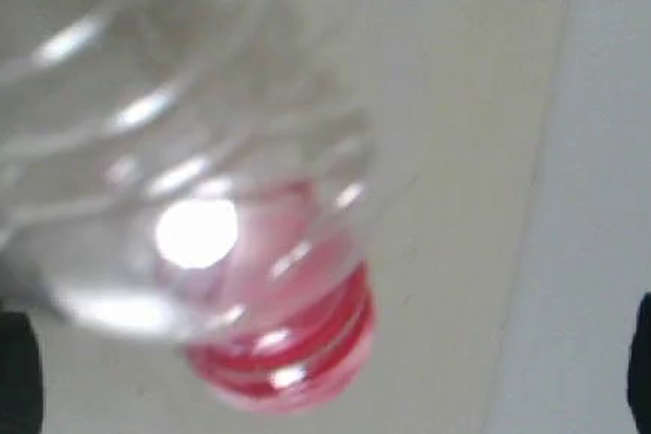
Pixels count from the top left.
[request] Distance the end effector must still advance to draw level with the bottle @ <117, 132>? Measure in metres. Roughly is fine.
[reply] 0.01m
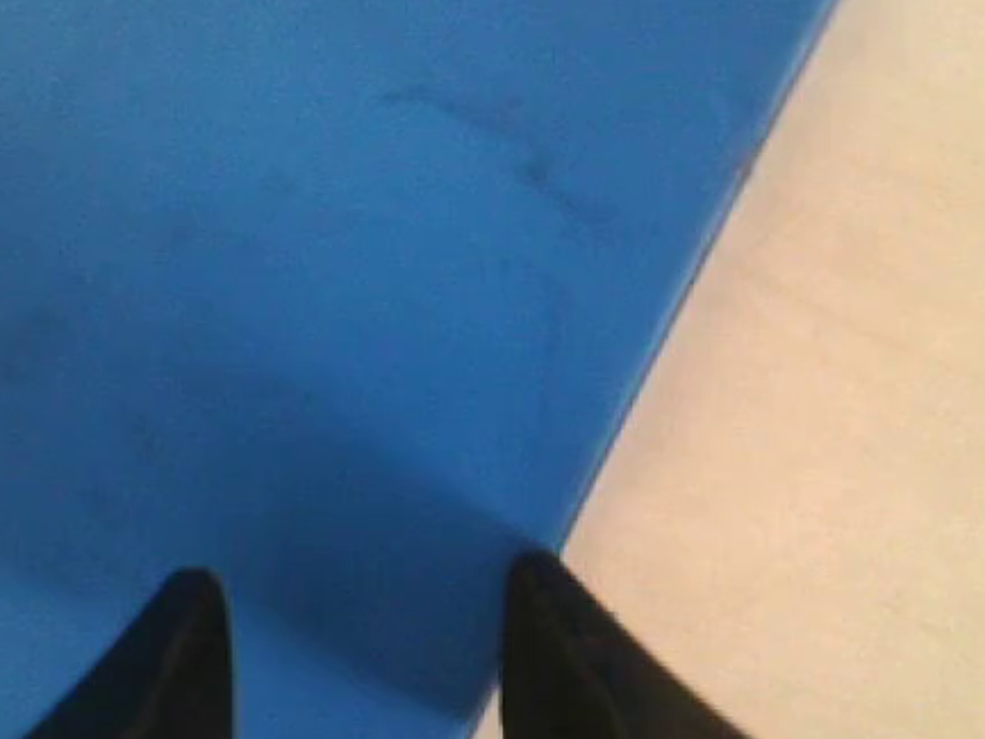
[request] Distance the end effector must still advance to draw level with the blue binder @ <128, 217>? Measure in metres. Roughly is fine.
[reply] 0.04m
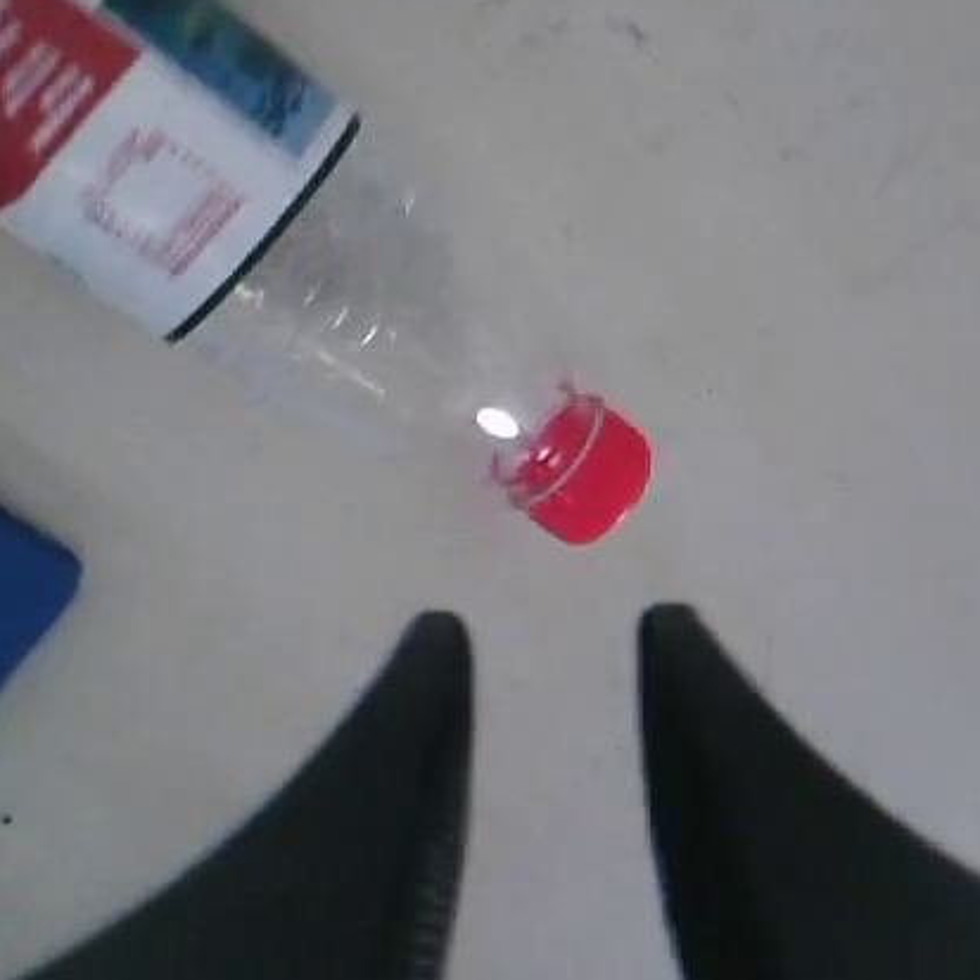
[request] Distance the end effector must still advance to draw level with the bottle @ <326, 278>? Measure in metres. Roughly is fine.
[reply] 0.17m
